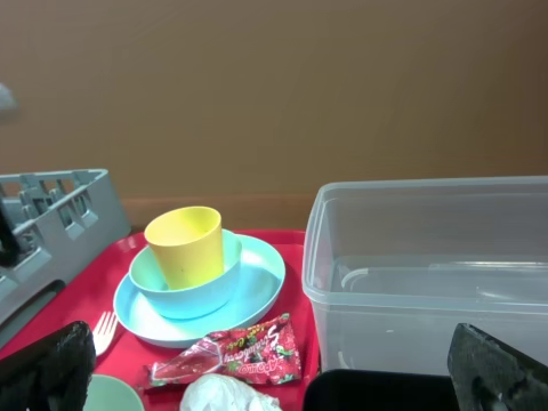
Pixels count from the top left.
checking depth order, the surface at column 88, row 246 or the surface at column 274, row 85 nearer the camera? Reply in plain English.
The nearer to the camera, of the surface at column 88, row 246 and the surface at column 274, row 85, is the surface at column 88, row 246.
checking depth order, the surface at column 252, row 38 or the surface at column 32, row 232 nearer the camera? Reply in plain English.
The nearer to the camera, of the surface at column 252, row 38 and the surface at column 32, row 232, is the surface at column 32, row 232.
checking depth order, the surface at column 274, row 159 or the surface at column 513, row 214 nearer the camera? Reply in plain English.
The nearer to the camera, of the surface at column 274, row 159 and the surface at column 513, row 214, is the surface at column 513, row 214.
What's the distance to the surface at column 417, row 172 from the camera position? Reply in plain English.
Relative to the camera, the surface at column 417, row 172 sits at a depth of 0.589 m.
